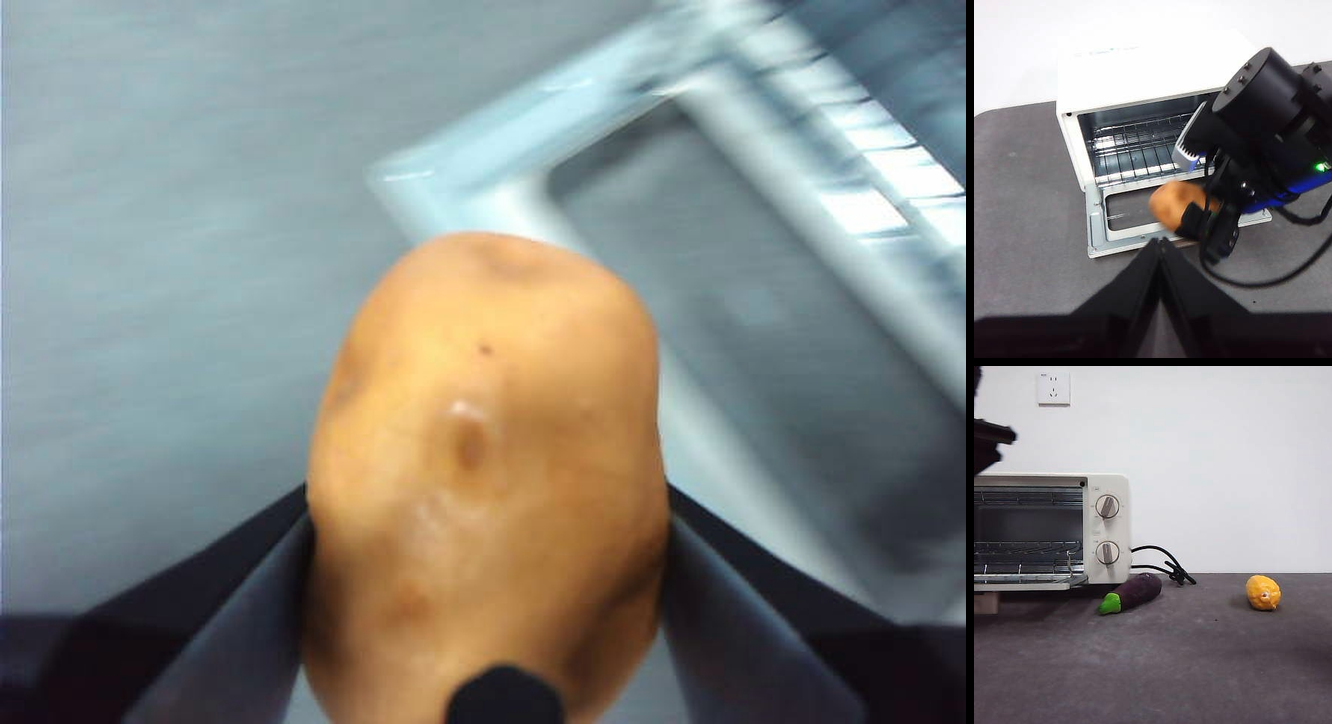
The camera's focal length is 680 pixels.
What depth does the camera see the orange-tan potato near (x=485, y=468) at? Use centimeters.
8.5

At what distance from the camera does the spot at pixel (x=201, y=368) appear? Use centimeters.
28.3

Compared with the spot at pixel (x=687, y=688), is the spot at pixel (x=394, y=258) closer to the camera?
No.

